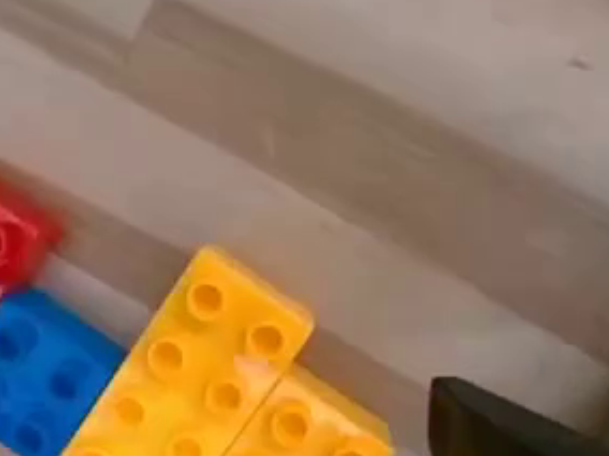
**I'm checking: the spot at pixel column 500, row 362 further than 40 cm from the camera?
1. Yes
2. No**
2

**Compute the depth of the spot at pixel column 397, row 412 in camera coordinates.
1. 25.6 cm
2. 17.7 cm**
2

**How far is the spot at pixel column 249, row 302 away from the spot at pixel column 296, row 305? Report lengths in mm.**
19 mm

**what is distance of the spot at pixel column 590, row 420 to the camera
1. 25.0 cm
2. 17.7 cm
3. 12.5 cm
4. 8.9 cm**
2

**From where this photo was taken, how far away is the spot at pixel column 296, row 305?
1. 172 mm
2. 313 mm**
1

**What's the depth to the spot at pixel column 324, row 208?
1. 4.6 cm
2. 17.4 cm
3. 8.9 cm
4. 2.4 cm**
2

